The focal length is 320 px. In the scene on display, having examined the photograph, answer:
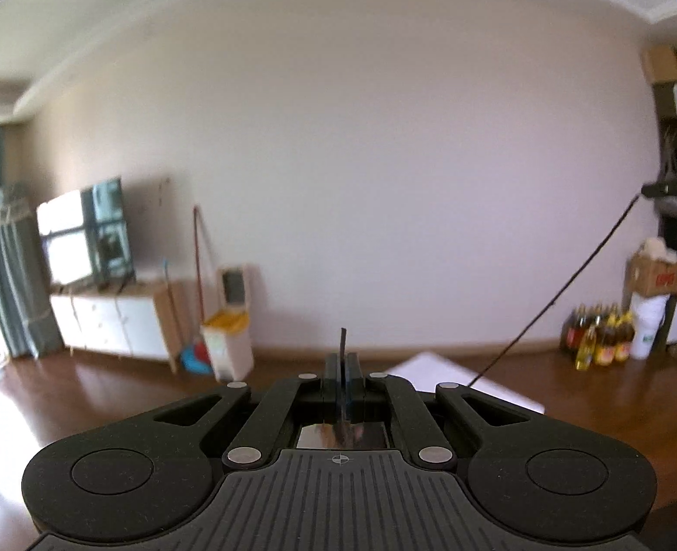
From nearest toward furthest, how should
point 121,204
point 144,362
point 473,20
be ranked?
point 473,20
point 121,204
point 144,362

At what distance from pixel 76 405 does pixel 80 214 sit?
4.584 feet

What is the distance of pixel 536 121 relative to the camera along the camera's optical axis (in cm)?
149.2

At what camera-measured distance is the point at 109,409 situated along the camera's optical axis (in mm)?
1570

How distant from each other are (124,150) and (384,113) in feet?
5.95

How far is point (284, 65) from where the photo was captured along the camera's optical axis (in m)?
1.59

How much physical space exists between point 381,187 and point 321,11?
116.3 cm

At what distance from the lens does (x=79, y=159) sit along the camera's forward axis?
1912mm

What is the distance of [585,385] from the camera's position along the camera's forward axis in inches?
59.59

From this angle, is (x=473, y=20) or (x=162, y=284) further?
(x=162, y=284)

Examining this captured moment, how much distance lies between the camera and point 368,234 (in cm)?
184.5

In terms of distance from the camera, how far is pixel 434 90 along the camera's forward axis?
1.54 metres

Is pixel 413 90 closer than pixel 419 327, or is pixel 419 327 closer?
pixel 413 90

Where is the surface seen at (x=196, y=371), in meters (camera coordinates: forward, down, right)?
(2.025, 0.656, -0.988)

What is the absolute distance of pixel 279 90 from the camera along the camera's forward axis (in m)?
1.65

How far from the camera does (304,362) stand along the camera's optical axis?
2.10 meters

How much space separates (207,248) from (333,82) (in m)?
1.29

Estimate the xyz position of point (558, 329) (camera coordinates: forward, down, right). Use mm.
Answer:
(1847, 365, 1525)

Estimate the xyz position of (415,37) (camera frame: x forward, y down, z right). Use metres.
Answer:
(1.441, -1.357, 0.436)

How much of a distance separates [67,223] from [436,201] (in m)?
2.74

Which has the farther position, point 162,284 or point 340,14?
point 162,284

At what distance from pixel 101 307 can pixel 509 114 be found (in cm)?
296.0

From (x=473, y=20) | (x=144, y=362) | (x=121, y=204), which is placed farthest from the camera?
(x=144, y=362)
